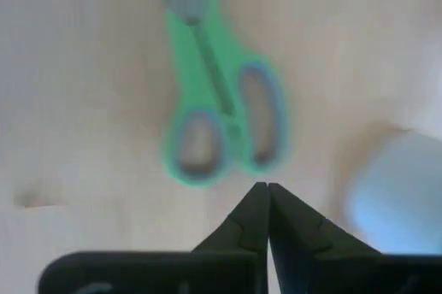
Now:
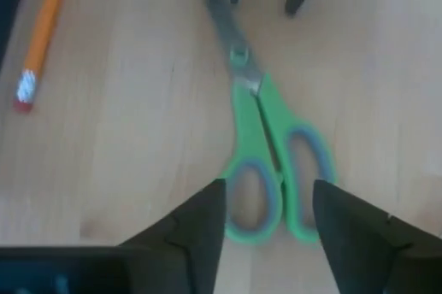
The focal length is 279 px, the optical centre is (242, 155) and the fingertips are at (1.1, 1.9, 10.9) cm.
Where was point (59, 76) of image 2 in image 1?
out of view
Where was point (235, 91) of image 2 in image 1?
[173, 25]
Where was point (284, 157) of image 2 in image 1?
[235, 99]
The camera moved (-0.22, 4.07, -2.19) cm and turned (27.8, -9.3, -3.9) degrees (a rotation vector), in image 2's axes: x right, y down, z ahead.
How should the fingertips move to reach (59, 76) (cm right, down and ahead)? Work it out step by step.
Same point in image 1: out of view, so can't triangulate
Depth ≈ 13.9 cm
Right of the camera = (x - centre x) · depth / focal length = (59 - 242) · 13.9 / 279 = -9.1 cm
Down from the camera = (y - centre y) · depth / focal length = (76 - 155) · 13.9 / 279 = -3.9 cm
Offset = (right, down, depth) - fingertips = (-9.1, -3.9, 13.9) - (1.1, 1.9, 10.9) = (-10.2, -5.8, 3.0) cm
Between the fingers? no
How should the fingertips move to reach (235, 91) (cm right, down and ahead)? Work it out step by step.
Same point in image 1: (173, 25)
Lens distortion: small
Without the rotation = (173, 25) rotated by (-27.8, 9.3, 3.9) degrees = (228, 168)
Shift in y = 168 - 91 = 77 px
Pixels from centre = 168 - 155 = 13 px
Depth = (focal length · move down - pixels from centre · move ahead) / shift = (279 · 4.07 - 13 · (-2.19)) / 77 = (1135.53 - (-28.47)) / 77 = 1164 / 77 = 15.1 cm
Right of the camera = (x - centre x) · depth / focal length = (235 - 242) · 15.1 / 279 = -0.4 cm
Down from the camera = (y - centre y) · depth / focal length = (91 - 155) · 15.1 / 279 = -3.5 cm
Offset = (right, down, depth) - fingertips = (-0.4, -3.5, 15.1) - (1.1, 1.9, 10.9) = (-1.5, -5.4, 4.2) cm
Between the fingers? no
